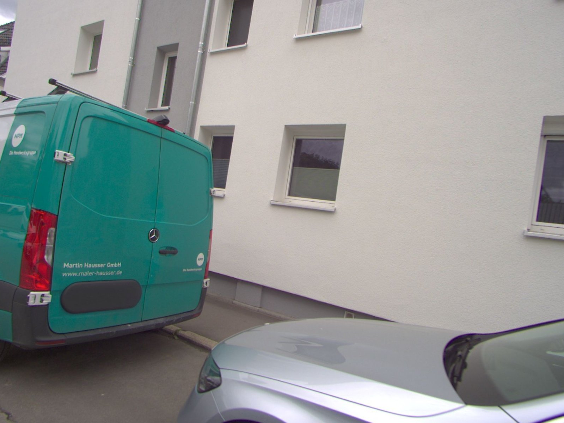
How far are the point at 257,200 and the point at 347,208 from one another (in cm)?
161

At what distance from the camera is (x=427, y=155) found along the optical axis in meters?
4.75

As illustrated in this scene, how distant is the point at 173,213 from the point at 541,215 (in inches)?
170

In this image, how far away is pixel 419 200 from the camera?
187 inches

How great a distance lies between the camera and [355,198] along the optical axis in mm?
5153

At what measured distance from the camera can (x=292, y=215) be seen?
18.4 ft

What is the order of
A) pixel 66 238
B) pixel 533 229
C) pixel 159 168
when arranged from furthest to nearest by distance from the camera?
pixel 533 229 > pixel 159 168 > pixel 66 238

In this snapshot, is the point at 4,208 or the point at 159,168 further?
the point at 159,168

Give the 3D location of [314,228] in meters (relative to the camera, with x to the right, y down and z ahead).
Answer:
(0.50, 0.25, 5.40)

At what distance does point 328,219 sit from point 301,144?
159 cm

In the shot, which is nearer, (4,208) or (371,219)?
(4,208)

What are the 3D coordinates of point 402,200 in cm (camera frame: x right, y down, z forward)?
(165, -15, 484)

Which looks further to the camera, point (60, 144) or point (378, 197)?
point (378, 197)

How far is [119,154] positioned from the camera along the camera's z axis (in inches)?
115

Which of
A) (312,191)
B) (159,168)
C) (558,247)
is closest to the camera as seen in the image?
(159,168)

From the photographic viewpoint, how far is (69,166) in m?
2.60

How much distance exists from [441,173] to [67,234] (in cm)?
429

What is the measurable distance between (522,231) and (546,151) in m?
1.06

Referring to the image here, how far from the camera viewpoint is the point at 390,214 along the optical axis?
4888 mm

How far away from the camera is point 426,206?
15.4 ft

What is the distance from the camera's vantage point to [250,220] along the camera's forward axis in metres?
5.98

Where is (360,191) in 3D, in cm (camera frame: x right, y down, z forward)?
(115, -28, 514)

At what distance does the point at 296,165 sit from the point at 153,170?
3516 millimetres
